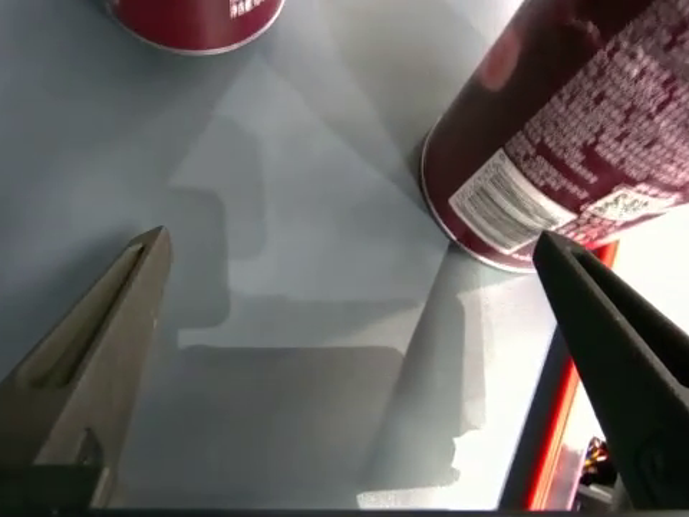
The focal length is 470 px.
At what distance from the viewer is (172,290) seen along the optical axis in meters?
0.141

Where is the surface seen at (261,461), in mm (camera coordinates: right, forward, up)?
(-23, 130, -57)

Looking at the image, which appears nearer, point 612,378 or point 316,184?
point 612,378

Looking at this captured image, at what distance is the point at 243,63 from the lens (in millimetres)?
166

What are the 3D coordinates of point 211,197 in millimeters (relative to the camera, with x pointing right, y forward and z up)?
(-43, 151, 20)

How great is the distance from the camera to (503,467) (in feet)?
0.461

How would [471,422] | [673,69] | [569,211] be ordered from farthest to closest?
[471,422] → [569,211] → [673,69]

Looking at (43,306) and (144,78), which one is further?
(144,78)

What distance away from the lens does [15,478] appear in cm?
6.0

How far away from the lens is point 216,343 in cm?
13.8

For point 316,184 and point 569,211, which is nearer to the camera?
point 569,211

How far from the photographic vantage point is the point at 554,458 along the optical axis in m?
0.145

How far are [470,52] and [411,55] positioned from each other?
2.3cm

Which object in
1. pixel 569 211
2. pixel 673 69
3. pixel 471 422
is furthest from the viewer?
pixel 471 422

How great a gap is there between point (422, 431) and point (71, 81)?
16.1cm

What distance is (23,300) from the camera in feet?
0.437

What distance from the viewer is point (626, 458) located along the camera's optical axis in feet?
0.293

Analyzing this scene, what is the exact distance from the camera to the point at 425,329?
148mm

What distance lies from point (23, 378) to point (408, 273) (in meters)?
0.108

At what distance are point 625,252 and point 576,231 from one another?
6.1 centimetres

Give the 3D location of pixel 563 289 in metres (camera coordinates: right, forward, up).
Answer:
(0.051, 0.113, -0.007)

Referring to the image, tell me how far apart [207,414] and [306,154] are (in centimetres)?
8.8

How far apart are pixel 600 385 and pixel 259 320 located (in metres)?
0.090
